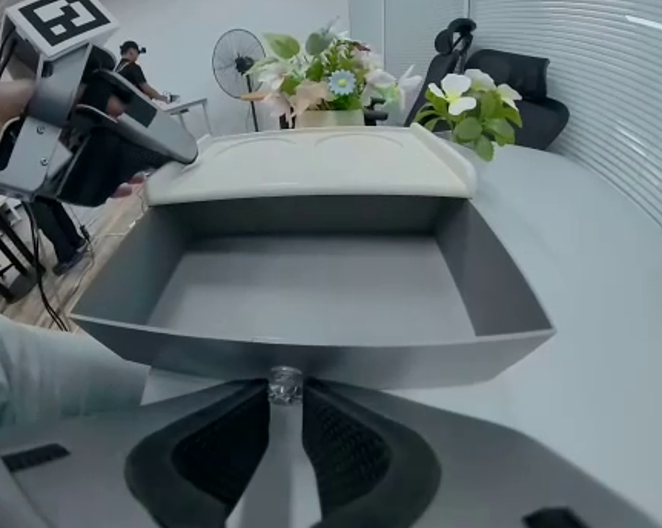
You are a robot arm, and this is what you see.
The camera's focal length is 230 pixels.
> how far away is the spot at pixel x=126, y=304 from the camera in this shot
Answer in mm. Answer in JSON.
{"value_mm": 117}
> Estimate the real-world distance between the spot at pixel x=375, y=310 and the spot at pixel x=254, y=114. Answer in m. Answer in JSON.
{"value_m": 3.564}
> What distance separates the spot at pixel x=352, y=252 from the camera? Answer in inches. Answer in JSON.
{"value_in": 7.5}
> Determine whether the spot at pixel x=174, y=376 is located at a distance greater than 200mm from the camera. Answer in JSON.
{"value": false}
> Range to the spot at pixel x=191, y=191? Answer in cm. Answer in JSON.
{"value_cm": 14.4}
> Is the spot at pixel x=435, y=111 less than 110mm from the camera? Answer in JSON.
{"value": false}
